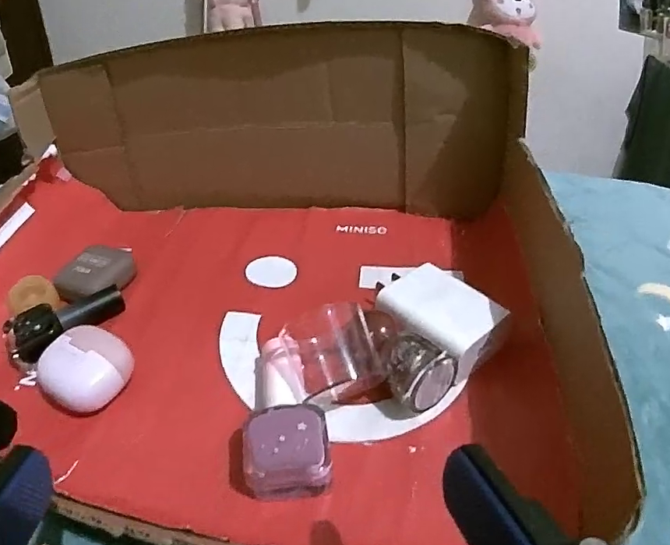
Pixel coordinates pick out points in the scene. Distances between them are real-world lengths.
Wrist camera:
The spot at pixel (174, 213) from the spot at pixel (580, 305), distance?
304 mm
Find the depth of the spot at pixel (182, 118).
327 mm
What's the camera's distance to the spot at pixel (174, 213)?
366 mm
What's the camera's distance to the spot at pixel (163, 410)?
212 mm
